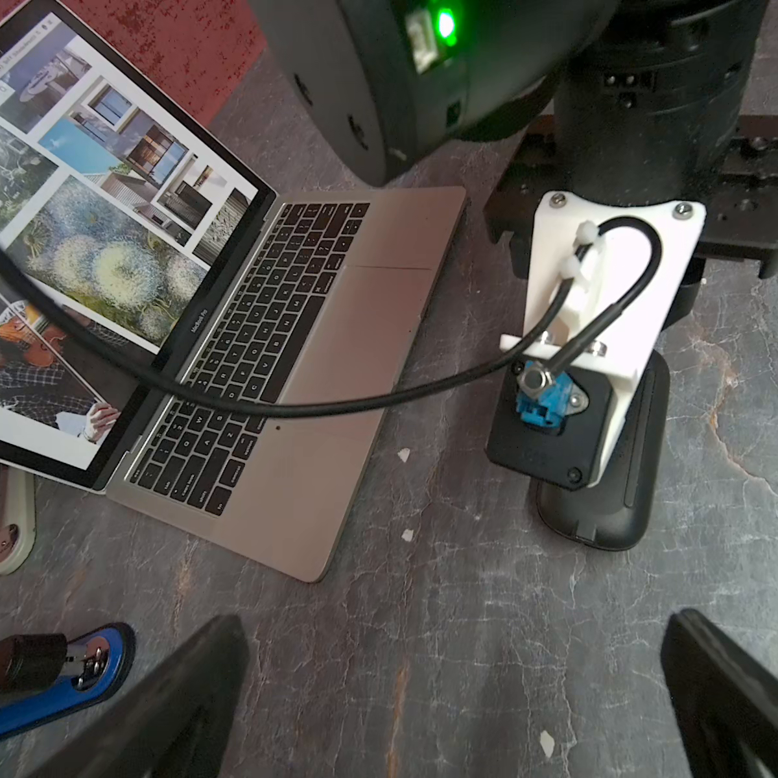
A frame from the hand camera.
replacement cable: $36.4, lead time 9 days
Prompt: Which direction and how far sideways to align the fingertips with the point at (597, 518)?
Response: right 67 mm

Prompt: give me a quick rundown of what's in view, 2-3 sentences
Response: An open laptop showing a grid of pictures sits on a dark grey, veined surface. On the right is black robot hardware with a white bracket holding a small black module, and a black cable loops from it across the laptop. Dark blurry gripper fingers show at the bottom, with a blue-and-black item at the lower left.

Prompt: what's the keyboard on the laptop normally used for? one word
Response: typing

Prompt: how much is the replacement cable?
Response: The replacement cable costs $36.4.

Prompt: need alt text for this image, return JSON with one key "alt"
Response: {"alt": "Open laptop on a dark grey veined surface beside black robot hardware with a white bracket and a looping black cable"}

